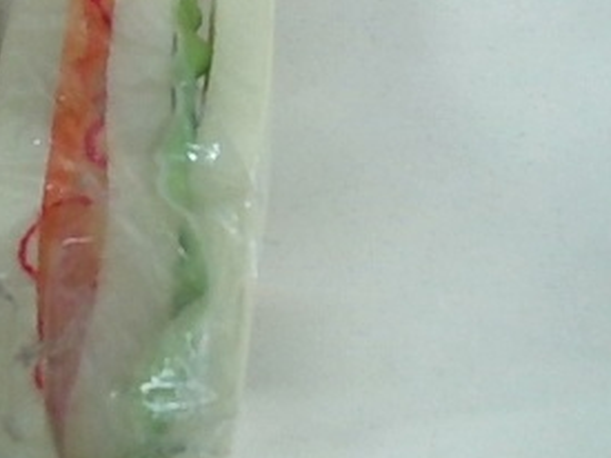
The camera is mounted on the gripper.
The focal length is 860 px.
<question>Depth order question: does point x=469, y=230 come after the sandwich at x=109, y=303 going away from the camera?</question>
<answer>yep</answer>
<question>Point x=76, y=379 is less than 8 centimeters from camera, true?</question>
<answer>nope</answer>
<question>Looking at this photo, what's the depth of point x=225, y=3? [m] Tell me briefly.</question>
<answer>The distance from the camera to point x=225, y=3 is 0.135 meters.</answer>
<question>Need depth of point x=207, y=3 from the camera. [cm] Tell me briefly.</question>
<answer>From where the picture was taken, point x=207, y=3 is about 13.8 centimeters away.</answer>
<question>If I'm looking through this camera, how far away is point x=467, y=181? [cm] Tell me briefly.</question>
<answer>Point x=467, y=181 sits 24.8 centimeters from the camera.</answer>
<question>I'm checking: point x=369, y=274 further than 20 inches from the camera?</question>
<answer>nope</answer>
